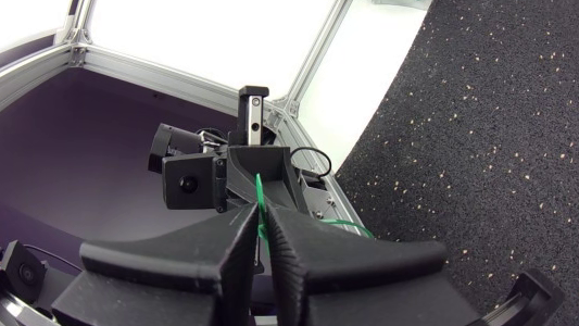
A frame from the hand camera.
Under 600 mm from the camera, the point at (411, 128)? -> Yes
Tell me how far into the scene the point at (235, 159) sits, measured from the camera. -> Approximately 171 mm
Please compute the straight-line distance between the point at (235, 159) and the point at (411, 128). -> Approximately 327 mm
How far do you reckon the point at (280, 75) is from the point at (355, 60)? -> Approximately 279 mm
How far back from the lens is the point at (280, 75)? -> Approximately 769 mm
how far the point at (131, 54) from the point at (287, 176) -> Approximately 704 mm
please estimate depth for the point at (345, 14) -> Approximately 656 mm
